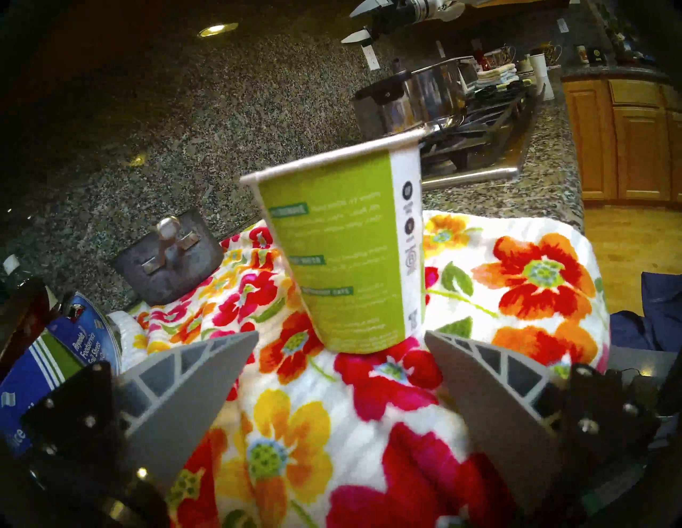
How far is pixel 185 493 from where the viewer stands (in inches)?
3.86

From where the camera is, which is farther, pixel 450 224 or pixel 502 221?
pixel 450 224

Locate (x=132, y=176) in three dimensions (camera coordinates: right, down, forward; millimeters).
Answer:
(-413, -175, 451)

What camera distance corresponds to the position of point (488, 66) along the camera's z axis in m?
1.15

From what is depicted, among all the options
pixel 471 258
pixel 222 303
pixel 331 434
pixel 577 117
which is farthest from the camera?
pixel 577 117

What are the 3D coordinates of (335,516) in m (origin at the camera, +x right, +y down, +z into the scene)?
(-0.002, 0.088, 0.077)

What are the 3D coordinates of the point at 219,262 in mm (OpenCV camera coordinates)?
(-189, -4, 397)

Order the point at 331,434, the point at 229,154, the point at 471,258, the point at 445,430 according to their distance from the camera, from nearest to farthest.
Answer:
the point at 445,430, the point at 331,434, the point at 471,258, the point at 229,154

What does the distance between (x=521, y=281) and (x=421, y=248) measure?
6.6cm

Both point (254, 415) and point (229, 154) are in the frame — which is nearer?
point (254, 415)

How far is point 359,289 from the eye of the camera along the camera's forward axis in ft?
0.36

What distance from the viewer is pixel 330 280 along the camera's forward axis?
0.11m

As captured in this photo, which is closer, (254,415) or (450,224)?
(254,415)

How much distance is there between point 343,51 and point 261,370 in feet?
3.43

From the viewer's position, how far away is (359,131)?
0.89 metres

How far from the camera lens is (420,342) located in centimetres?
12.7

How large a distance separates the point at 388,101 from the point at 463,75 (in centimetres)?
104.4

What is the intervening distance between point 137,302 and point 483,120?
28.06 inches

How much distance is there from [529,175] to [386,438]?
0.890 ft

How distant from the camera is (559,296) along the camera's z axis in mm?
115

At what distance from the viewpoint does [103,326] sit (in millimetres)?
243

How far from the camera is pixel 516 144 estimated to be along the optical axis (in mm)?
311

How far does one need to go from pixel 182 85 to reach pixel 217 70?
0.324 ft
